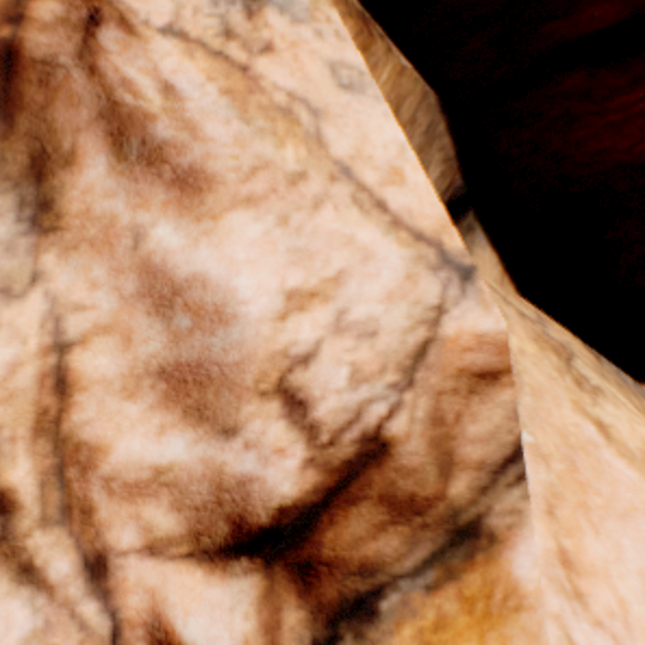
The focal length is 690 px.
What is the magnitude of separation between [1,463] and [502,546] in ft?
9.94

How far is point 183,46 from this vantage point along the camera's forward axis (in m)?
4.48

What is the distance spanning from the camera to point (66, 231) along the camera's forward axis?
12.8 ft

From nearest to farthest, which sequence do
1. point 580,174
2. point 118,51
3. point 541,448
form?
point 118,51 → point 541,448 → point 580,174

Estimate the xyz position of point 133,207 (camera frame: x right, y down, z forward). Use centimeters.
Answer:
(-113, -68, 399)

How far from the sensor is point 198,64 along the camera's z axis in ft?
14.6

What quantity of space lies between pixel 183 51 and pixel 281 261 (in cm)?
155

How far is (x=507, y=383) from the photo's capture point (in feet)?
14.6

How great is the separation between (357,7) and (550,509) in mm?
3966

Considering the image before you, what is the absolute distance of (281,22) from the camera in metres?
4.89

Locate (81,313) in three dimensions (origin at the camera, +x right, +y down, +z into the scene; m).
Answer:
(-1.43, -0.05, 3.93)

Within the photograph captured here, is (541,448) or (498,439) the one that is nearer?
(498,439)

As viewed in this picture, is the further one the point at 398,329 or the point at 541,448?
the point at 541,448

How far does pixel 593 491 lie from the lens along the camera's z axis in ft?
18.1

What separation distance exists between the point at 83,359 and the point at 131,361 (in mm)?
283

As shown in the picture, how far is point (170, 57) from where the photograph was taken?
14.4ft

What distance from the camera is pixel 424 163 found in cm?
617

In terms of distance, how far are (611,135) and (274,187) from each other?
3.80 m

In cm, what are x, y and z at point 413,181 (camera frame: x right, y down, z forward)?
(55, -90, 471)

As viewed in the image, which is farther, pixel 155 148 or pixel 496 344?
pixel 496 344

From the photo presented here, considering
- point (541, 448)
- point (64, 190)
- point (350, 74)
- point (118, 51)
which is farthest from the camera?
point (541, 448)

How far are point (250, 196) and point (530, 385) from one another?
308cm

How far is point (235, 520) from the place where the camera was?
13.6 ft
